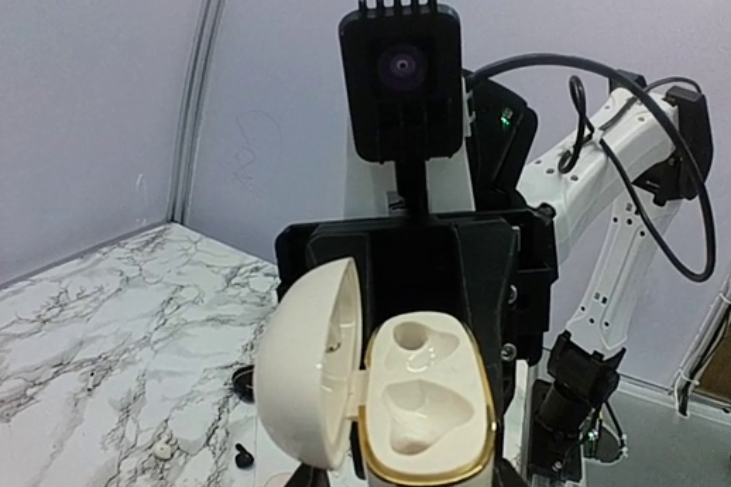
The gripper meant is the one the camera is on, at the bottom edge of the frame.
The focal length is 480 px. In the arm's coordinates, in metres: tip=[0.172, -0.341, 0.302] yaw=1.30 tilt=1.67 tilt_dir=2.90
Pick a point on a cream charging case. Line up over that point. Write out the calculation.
Cream charging case: pixel (418, 401)
Where the gripper would land: (405, 481)
Gap right in the picture: about -0.006 m, ignoring height (the point only appears right of the landing spot because of the viewpoint)
Gap up in the picture: about -0.008 m, ignoring height (the point only appears above the landing spot because of the viewpoint)
Picture right, in the arm's axes = (cos(yaw), sin(yaw)) = (cos(1.30), sin(1.30)) = (0.267, 0.964)
Picture up, in the arm's axes = (-sin(yaw), cos(yaw)) = (-0.964, 0.267)
Move = gap right * picture right + gap up * picture up = -0.006 * (0.267, 0.964) + (-0.008) * (-0.964, 0.267) = (0.006, -0.008) m
Target = tip + move = (0.172, -0.341) + (0.006, -0.008) = (0.178, -0.349) m
Distance to move = sqrt(0.006^2 + (-0.008)^2) = 0.010 m
Lined up before the move (within 0.02 m)? 0.010 < 0.02, so yes
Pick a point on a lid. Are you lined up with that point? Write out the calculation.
Lid: pixel (309, 355)
Where the gripper would land: (405, 481)
Gap right in the picture: about -0.025 m
Gap up in the picture: about -0.010 m, ignoring height (the point only appears above the landing spot because of the viewpoint)
Picture right, in the arm's axes = (cos(yaw), sin(yaw)) = (cos(1.30), sin(1.30)) = (0.267, 0.964)
Picture up, in the arm's axes = (-sin(yaw), cos(yaw)) = (-0.964, 0.267)
Move = gap right * picture right + gap up * picture up = -0.025 * (0.267, 0.964) + (-0.010) * (-0.964, 0.267) = (0.003, -0.027) m
Target = tip + move = (0.172, -0.341) + (0.003, -0.027) = (0.175, -0.368) m
Distance to move = sqrt(0.003^2 + (-0.027)^2) = 0.027 m
Lined up (within 0.02 m)? 0.027 >= 0.02, so no
